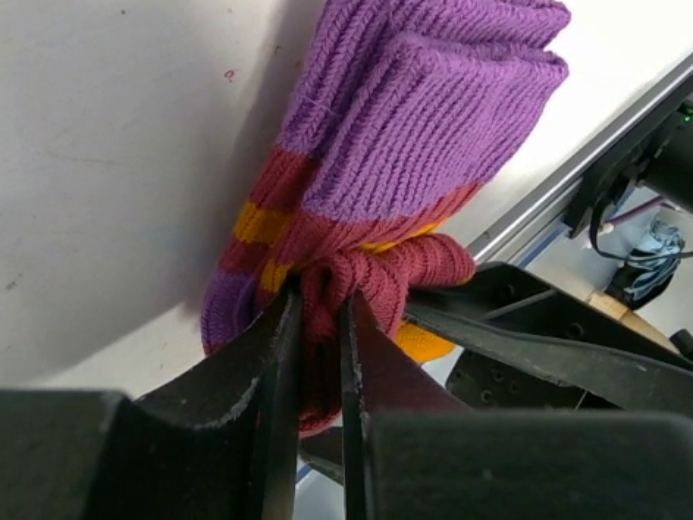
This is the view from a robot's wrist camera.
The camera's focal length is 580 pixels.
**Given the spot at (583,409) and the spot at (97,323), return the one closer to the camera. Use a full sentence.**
Of the spot at (583,409) and the spot at (97,323), the lower depth value goes to the spot at (97,323).

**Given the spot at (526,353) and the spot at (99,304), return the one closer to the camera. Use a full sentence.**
Of the spot at (526,353) and the spot at (99,304), the lower depth value goes to the spot at (99,304).

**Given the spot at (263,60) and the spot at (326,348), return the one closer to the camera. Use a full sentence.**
Of the spot at (263,60) and the spot at (326,348), the lower depth value goes to the spot at (263,60).

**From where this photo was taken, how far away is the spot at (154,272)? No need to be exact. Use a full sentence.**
The estimated depth of the spot at (154,272) from the camera is 13cm.

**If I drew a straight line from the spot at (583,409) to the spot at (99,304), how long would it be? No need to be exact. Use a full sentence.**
As the crow flies, the spot at (583,409) to the spot at (99,304) is 17cm.

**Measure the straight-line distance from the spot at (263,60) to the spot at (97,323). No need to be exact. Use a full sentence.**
A straight line from the spot at (263,60) to the spot at (97,323) would be 7cm long.

